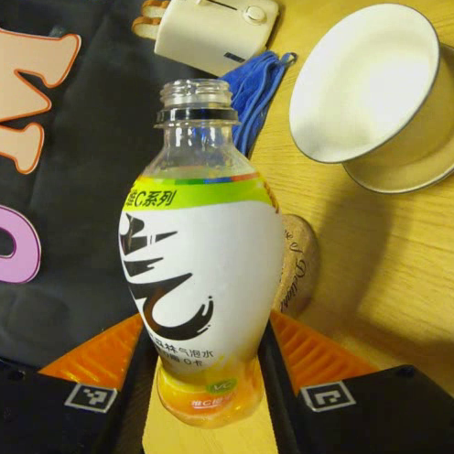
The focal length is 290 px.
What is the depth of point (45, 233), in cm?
58.9
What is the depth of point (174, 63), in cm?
59.8
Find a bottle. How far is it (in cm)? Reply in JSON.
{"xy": [202, 236], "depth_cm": 7.8}
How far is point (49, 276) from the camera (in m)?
0.601
